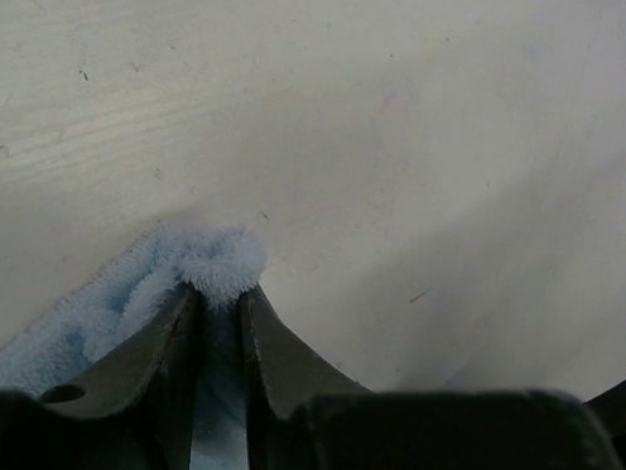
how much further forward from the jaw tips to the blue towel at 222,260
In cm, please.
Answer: 0.8 cm.
